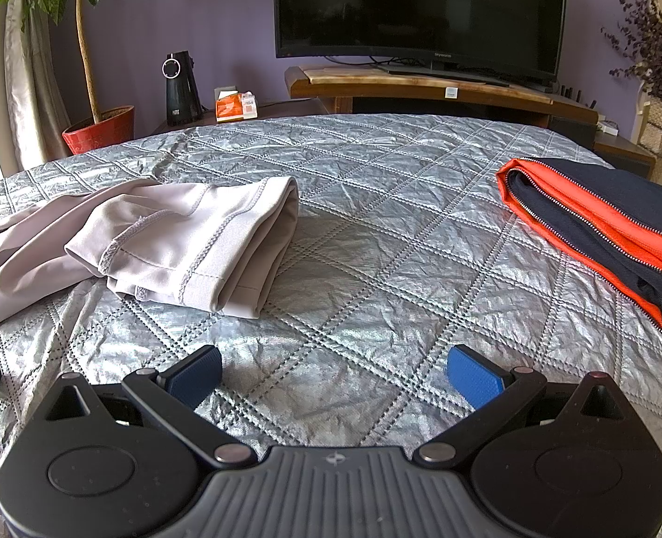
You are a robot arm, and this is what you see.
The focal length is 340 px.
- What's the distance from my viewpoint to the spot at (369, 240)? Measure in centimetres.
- Approx. 21.0 centimetres.
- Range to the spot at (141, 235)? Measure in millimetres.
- Approx. 166 millimetres.
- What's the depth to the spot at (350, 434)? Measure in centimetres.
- Approx. 11.6 centimetres.
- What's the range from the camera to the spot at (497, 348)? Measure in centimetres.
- Approx. 14.5 centimetres.
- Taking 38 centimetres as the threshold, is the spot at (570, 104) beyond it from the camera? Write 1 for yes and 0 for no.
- 1
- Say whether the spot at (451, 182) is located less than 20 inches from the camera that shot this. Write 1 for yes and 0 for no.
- 1
